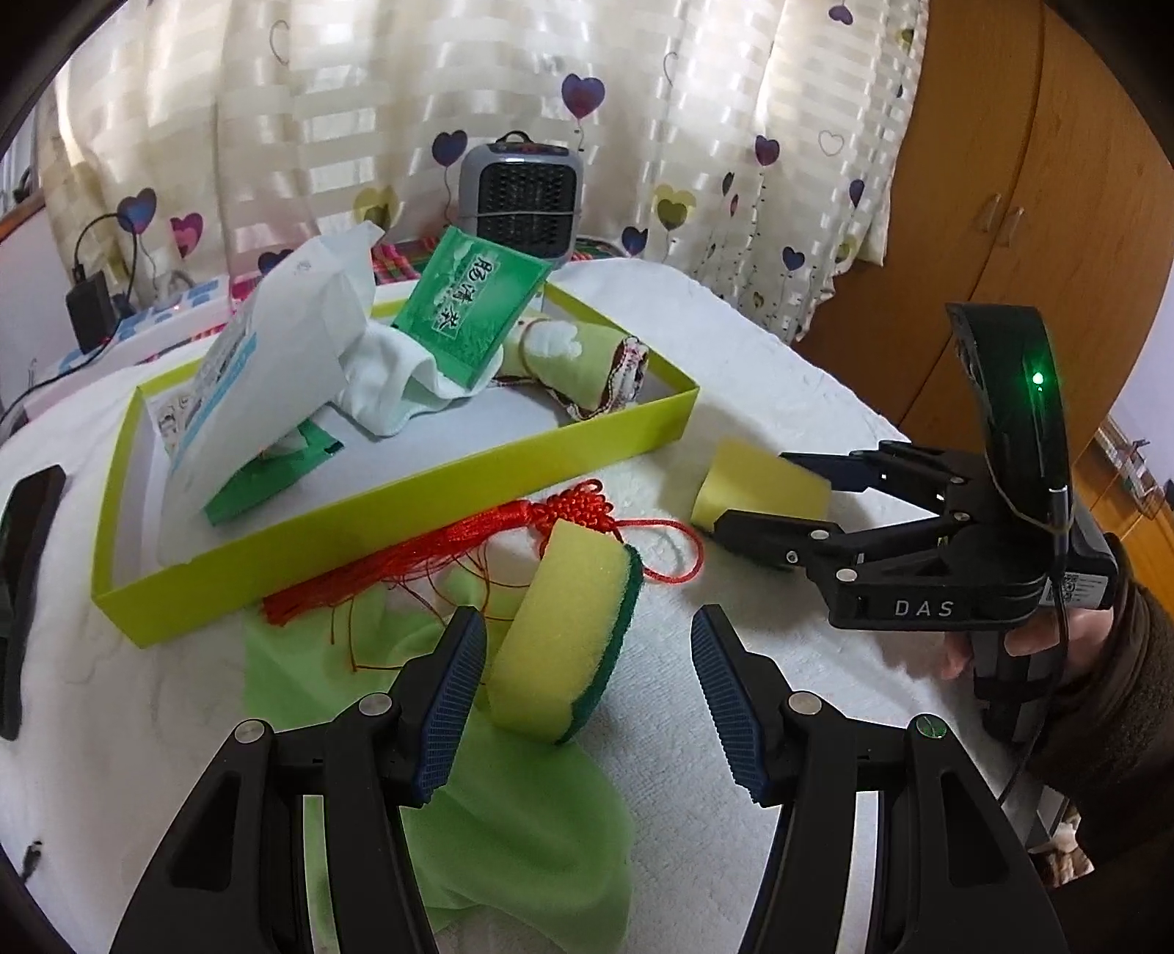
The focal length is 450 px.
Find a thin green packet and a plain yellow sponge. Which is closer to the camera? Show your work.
Thin green packet: pixel (475, 286), depth ≈ 20.2 cm
Plain yellow sponge: pixel (560, 650), depth ≈ 10.6 cm
Comparison: 10.6 < 20.2
Closer to the camera: plain yellow sponge
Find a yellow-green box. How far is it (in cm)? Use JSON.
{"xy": [413, 498], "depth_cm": 14.9}
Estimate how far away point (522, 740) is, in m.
0.123
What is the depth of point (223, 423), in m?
0.098
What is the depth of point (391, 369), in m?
0.173
